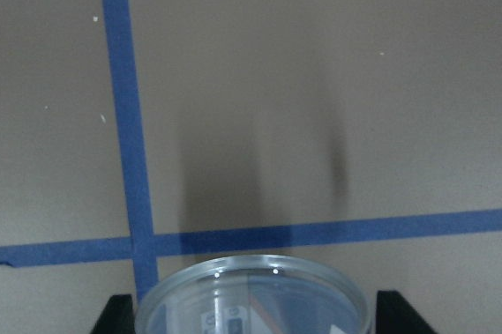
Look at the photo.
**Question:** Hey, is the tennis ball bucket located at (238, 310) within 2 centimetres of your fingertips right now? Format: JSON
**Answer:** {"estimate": true}

